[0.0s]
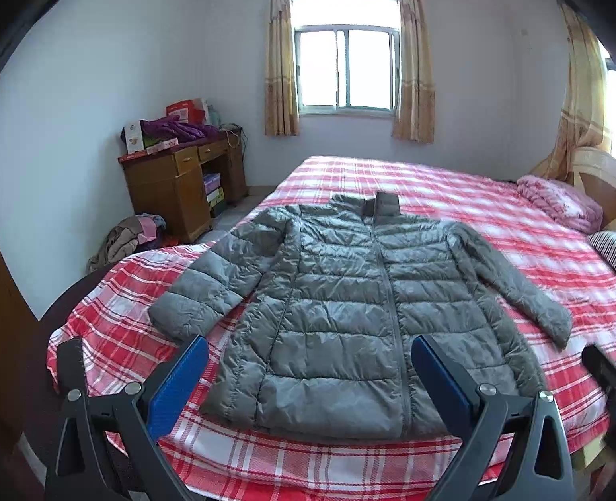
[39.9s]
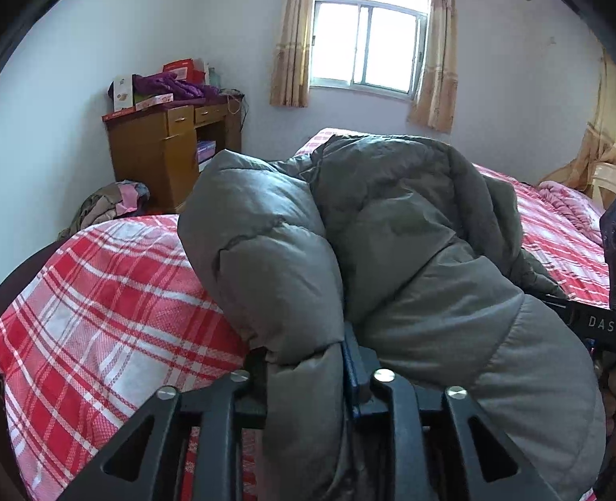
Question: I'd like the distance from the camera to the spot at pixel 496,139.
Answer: 1.60 meters

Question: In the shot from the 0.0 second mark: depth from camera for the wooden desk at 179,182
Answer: 1.45 meters

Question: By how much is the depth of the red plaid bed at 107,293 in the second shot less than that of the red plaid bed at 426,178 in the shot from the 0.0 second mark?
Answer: 0.94 meters

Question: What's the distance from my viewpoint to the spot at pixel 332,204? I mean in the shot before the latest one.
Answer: 0.69 meters

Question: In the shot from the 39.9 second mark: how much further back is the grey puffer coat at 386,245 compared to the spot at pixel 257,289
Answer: 0.04 meters

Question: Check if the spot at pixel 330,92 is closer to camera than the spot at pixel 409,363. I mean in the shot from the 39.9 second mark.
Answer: no

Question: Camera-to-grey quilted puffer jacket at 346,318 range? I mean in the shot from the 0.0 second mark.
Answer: 0.35 meters

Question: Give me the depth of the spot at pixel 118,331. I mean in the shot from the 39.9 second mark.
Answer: 0.16 meters

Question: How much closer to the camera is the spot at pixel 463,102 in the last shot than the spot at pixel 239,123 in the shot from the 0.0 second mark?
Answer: 0.66 meters

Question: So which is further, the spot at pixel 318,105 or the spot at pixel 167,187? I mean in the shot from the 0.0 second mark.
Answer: the spot at pixel 318,105

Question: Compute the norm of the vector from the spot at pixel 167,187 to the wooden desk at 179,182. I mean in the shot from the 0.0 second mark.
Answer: 0.10 meters

